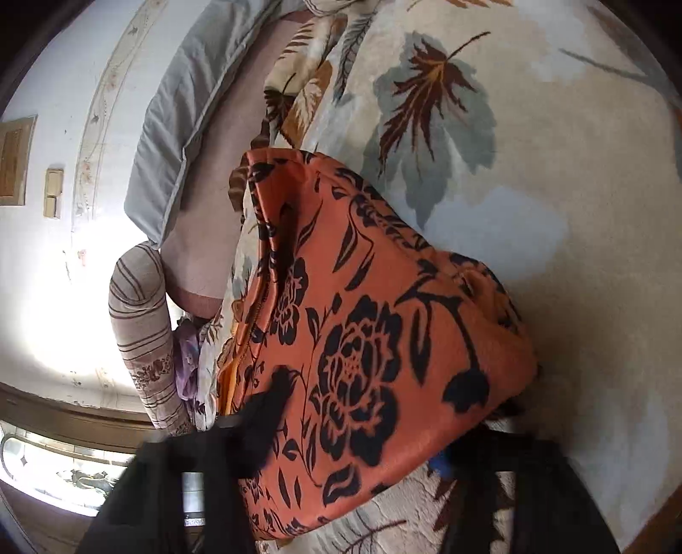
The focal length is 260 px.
**What's the camera's distance to the point at <426, 320>? I need it in mm. A rough figure will do. Just the number.**
71

**What's the camera's distance to the point at <178, 252>? I need it in mm. A rough figure will do. Just the number.**
486

**What's the camera's distance to the point at <500, 295>? I need it in mm. A rough figure will do. Just the number.**
74

**What's the camera's distance to the point at <417, 112>? I need it in mm. A rough figure will do. Just the number.**
121

